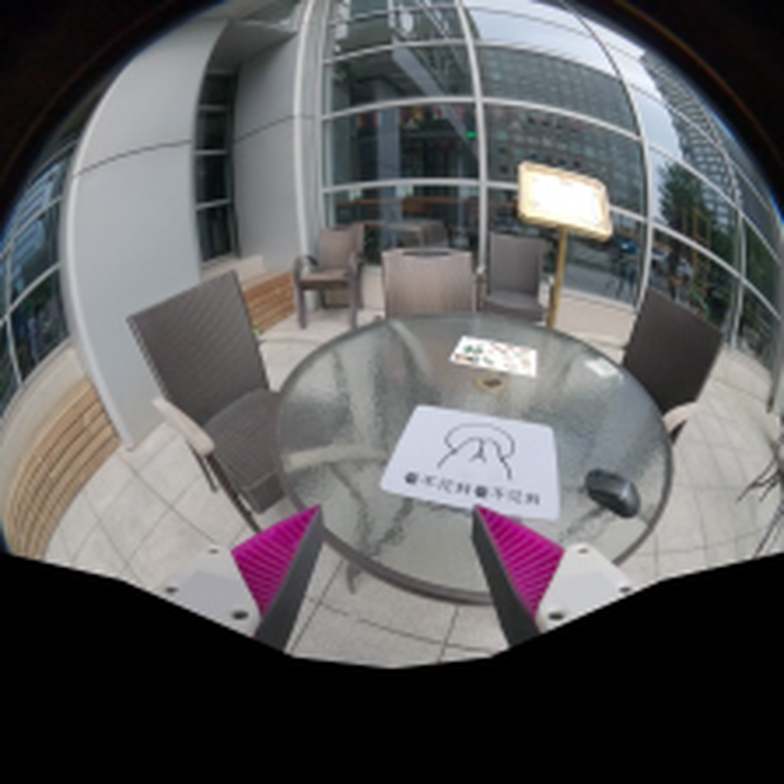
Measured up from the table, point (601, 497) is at 0.02 m.
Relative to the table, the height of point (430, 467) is 0.00 m.
